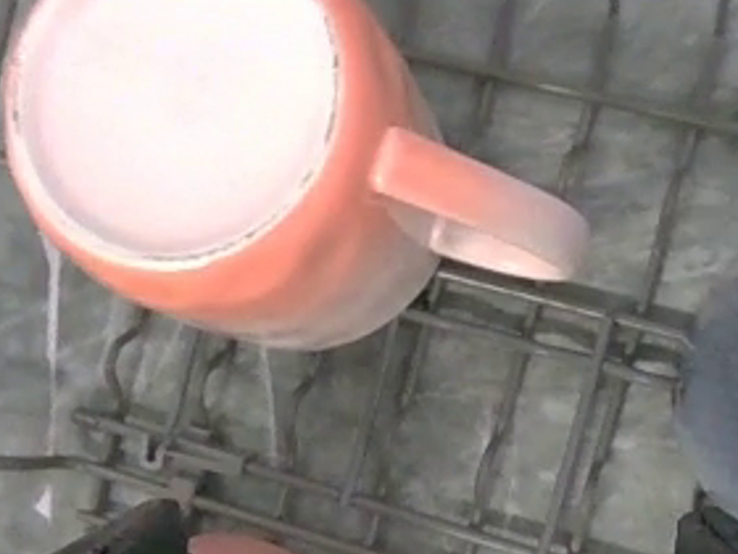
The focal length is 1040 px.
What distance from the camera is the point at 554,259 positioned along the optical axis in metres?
0.243

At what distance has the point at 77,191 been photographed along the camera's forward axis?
0.730 feet

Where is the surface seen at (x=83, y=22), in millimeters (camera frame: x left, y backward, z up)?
(59, -229, 52)

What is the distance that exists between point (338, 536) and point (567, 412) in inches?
3.03

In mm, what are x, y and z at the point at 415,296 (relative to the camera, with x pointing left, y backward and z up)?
(-14, -301, -6)

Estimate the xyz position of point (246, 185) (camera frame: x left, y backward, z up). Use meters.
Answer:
(0.024, -0.215, 0.018)

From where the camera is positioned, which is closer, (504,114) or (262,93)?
(262,93)

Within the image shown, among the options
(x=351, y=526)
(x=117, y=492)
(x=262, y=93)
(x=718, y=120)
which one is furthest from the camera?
(x=117, y=492)

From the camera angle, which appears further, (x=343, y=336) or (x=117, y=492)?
(x=117, y=492)

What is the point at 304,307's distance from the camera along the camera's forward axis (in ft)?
0.787

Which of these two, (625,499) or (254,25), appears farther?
(625,499)

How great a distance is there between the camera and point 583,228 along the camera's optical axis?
0.829ft

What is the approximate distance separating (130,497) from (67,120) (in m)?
0.140

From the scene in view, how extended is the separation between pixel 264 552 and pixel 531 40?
0.530 ft

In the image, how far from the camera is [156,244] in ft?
0.712

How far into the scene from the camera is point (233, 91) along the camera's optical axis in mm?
219

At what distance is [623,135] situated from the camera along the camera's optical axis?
28.9 centimetres

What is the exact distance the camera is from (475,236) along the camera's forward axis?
268mm

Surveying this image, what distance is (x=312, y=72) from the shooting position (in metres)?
0.215

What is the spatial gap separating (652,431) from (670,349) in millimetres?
23

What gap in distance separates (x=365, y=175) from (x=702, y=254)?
113 millimetres

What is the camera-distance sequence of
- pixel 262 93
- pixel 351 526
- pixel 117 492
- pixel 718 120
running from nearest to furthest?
pixel 262 93
pixel 718 120
pixel 351 526
pixel 117 492

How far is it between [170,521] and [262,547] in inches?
6.41
